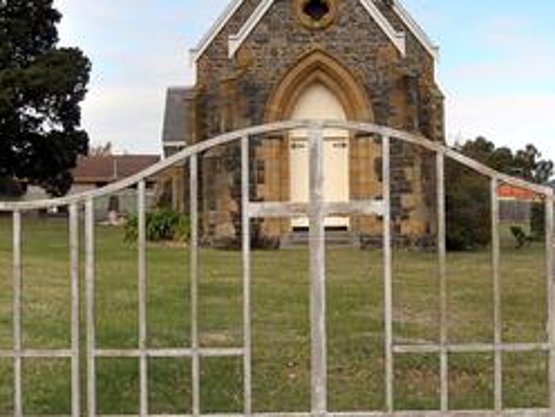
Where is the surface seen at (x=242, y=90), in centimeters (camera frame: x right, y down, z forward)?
(-78, -268, 2504)

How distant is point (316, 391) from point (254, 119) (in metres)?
20.0

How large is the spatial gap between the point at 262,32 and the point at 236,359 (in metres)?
16.1

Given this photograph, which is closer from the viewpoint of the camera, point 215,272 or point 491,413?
point 491,413

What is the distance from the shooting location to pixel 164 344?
1098 centimetres

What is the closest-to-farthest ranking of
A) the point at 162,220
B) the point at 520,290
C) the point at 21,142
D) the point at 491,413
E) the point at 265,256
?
1. the point at 491,413
2. the point at 520,290
3. the point at 265,256
4. the point at 162,220
5. the point at 21,142

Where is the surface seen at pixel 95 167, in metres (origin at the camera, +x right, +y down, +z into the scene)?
(-12.92, -2.95, 78.72)

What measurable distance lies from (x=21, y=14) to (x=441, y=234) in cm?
3468

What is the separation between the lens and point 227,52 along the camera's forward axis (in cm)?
2599

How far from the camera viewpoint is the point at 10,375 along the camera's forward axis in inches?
375

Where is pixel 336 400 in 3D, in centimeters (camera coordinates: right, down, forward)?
(45, 145, 833)

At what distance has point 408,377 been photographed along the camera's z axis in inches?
375

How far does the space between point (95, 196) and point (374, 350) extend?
18.5 feet

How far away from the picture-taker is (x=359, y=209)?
533 centimetres

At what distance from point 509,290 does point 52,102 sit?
80.3 feet

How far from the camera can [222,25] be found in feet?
86.5

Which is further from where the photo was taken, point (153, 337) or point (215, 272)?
point (215, 272)

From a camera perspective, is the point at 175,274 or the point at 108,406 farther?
the point at 175,274

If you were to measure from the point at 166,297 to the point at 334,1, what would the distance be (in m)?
12.0

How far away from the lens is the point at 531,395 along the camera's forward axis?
27.8 ft

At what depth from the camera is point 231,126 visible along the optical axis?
82.0 ft

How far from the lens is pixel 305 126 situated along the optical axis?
531 cm

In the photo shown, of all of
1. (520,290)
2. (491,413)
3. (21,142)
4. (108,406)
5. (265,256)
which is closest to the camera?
(491,413)
